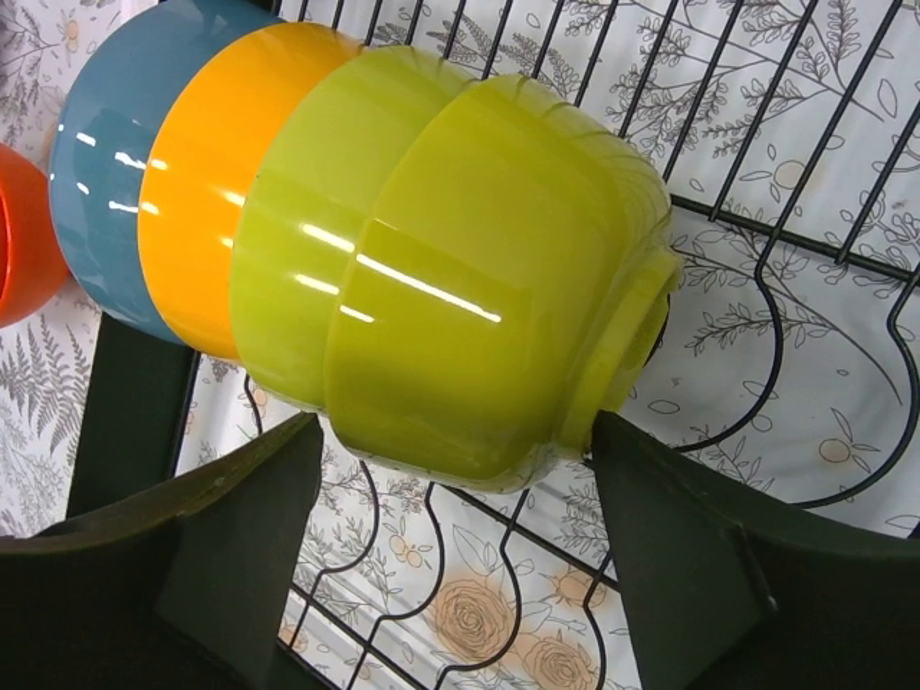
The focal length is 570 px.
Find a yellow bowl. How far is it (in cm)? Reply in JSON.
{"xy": [509, 281], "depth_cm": 10.5}
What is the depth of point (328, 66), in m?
0.138
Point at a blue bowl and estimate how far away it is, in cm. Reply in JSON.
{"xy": [132, 79], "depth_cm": 14.3}
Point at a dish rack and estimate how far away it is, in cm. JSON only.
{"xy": [122, 387], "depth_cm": 25.0}
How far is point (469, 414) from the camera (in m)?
0.112
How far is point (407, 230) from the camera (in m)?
0.107
